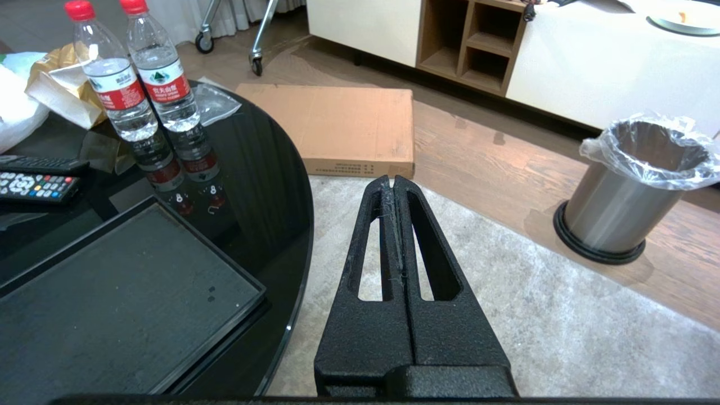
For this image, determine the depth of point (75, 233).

487mm

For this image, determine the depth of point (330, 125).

1283mm

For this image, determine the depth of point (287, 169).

564mm

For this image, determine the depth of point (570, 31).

1069mm

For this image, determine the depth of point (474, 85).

1385mm

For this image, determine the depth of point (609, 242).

946mm

